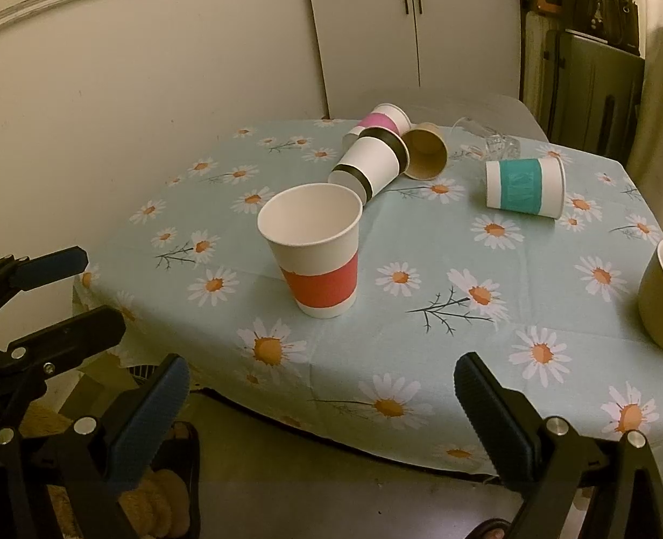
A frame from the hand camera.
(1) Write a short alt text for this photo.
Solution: Paper cups stand and lie on a table covered with a floral cloth, with black gripper fingers in the foreground.
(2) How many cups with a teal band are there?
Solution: One
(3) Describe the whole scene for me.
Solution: A table with a pale blue, flower-patterned cloth stands in a room with plain walls, a white cabinet and a suitcase at the back. Several paper cups are on it, some upright and some on their sides, along with a clear object near the far edge. Black gripper parts reach in from the lower left and lower right.
(4) Tell me which of the daisy-print cloth at <431, 340> and the spot at <265, 145> sits nearer to the lens.
Solution: the daisy-print cloth at <431, 340>
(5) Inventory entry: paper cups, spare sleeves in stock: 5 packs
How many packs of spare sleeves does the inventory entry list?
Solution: 5 packs
